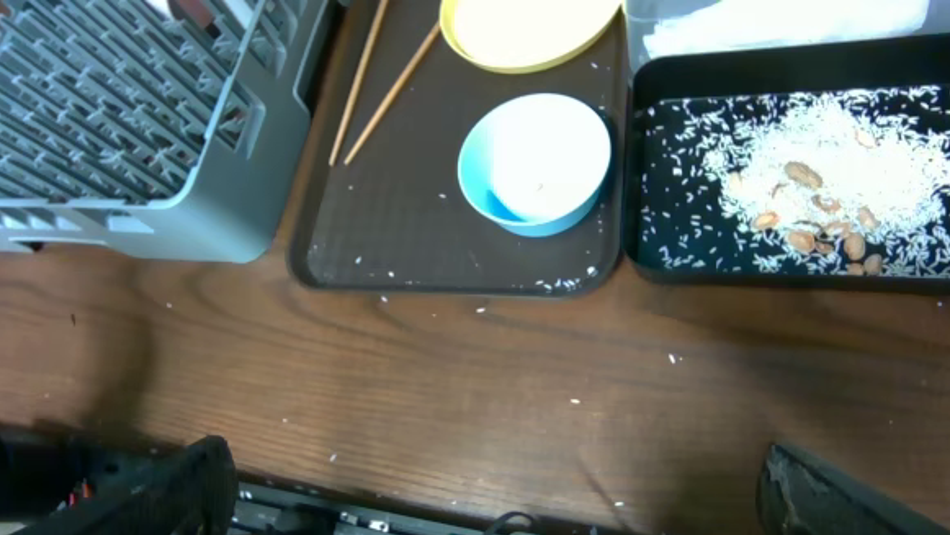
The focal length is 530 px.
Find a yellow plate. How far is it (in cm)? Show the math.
Location: (514, 35)
Edge pixels: (443, 36), (599, 36)
Apparent size = 599 − 443 = 156 px
Actual size ≈ 15.3 cm
Distance = focal length × actual size / apparent size = 530 × 15.3 / 156 = 52.0 cm
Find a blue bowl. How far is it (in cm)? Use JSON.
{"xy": [538, 139], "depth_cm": 44.6}
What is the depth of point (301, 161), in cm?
54.1
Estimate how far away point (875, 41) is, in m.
0.377
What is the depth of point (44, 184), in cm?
57.6
